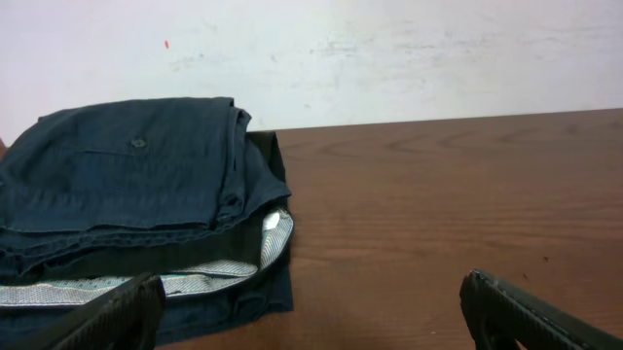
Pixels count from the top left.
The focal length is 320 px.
Question: The small dark button at (x=138, y=143) is on the left or the right of the end effector?
Answer: left

Question: Estimate the distance between the camera and the small dark button at (x=138, y=143). Use m. No need to be exact. Leave out the unit.
Answer: 0.32

